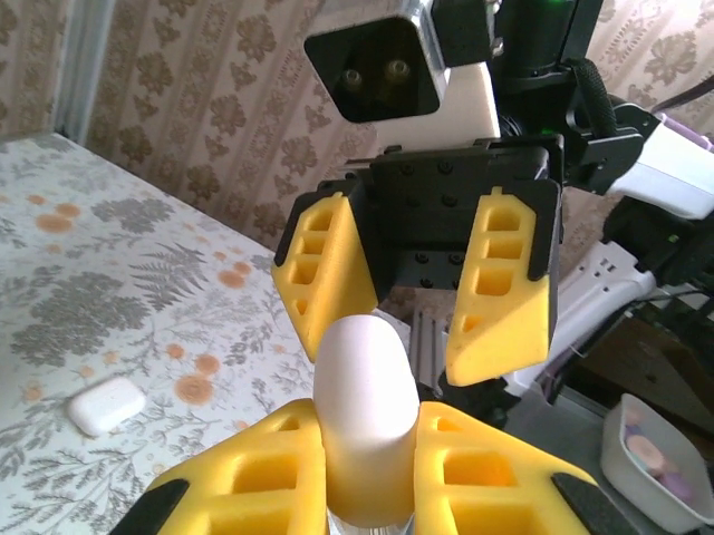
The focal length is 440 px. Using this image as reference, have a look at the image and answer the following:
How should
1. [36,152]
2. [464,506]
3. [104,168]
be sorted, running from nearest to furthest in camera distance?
[464,506]
[36,152]
[104,168]

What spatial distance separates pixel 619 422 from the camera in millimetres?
745

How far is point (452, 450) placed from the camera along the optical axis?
7.1 centimetres

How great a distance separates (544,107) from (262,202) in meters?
0.633

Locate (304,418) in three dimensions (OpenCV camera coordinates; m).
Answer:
(-0.011, 0.029, 0.082)

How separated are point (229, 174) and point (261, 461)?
78.8 cm

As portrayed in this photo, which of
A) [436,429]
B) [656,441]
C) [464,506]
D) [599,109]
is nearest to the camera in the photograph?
[464,506]

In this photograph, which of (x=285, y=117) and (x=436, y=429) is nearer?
(x=436, y=429)

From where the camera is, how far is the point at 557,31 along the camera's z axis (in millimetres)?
205

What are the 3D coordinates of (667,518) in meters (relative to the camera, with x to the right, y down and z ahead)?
(0.456, 0.373, 0.640)

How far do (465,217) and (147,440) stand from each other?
1.226 feet

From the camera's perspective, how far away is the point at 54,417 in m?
0.377

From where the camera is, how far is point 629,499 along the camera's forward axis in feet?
2.230

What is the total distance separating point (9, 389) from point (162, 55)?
0.581 meters

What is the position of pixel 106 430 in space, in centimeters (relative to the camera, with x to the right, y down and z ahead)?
(-22.6, 14.5, 38.3)

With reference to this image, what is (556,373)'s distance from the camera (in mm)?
824

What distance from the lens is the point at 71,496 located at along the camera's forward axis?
13.32 inches

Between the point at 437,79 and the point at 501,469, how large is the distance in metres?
0.125

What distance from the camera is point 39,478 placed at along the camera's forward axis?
337 mm

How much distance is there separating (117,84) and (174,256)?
0.368 m

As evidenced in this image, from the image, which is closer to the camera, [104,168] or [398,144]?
[398,144]

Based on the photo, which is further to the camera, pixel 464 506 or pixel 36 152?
pixel 36 152

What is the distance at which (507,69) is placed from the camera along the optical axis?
0.211 m
